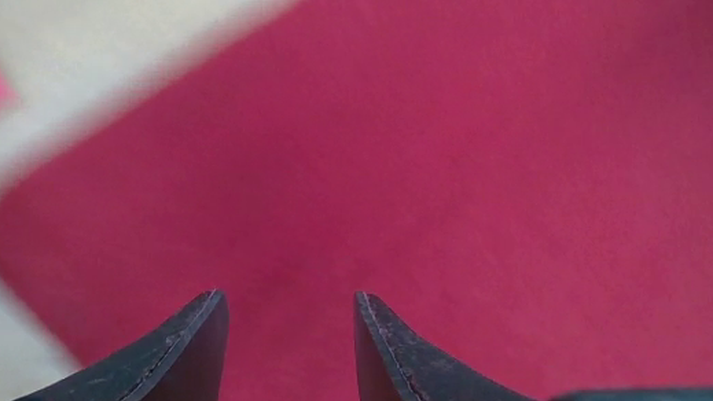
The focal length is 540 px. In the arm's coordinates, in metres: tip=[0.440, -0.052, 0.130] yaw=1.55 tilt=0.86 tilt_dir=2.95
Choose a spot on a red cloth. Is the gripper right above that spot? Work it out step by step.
Red cloth: at (444, 154)
Spot straight below the gripper: (255, 268)
Offset right in the image: about 0.096 m
Offset up in the image: about 0.055 m
Image right, in the arm's axes = (cos(yaw), sin(yaw)) = (cos(1.55), sin(1.55)) = (0.021, 1.000)
Image up, in the arm's axes = (-sin(yaw), cos(yaw)) = (-1.000, 0.021)
Move = offset right * image right + offset up * image up = 0.096 * (0.021, 1.000) + 0.055 * (-1.000, 0.021) = (-0.053, 0.097) m
New position = tip + move = (0.440, -0.052) + (-0.053, 0.097) = (0.387, 0.045) m
Distance to move = sqrt((-0.053)^2 + 0.097^2) = 0.111 m
Lined up (within 0.02 m)? 0.111 >= 0.02, so no
